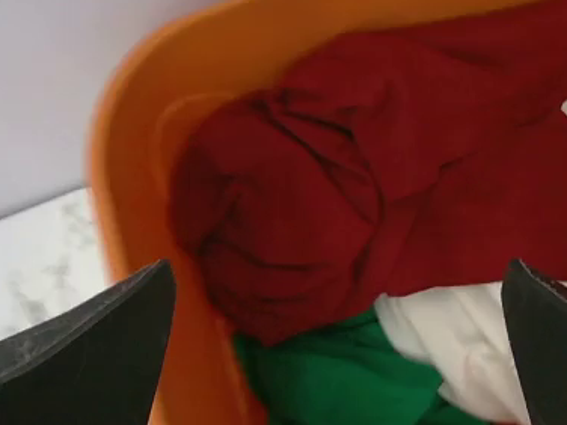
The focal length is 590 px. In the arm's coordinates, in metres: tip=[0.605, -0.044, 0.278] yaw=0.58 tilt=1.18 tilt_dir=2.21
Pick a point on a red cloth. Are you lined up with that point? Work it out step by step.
Red cloth: pixel (413, 158)
Spot straight below the gripper: (385, 338)
Gap right in the image ≈ 0.021 m
Gap up in the image ≈ 0.088 m
Image right, in the arm's axes = (cos(yaw), sin(yaw)) = (cos(0.58), sin(0.58)) = (0.836, 0.548)
Image up, in the arm's axes = (-sin(yaw), cos(yaw)) = (-0.548, 0.836)
Move = gap right × image right + gap up × image up = 0.021 × (0.836, 0.548) + 0.088 × (-0.548, 0.836) = (-0.031, 0.085) m
Goal = tip + move = (0.605, -0.044) + (-0.031, 0.085) = (0.574, 0.041) m
Length of the move = √((-0.031)² + 0.085²) = 0.090 m
Lined up (within 0.02 m)? 0.090 ≥ 0.02, so no
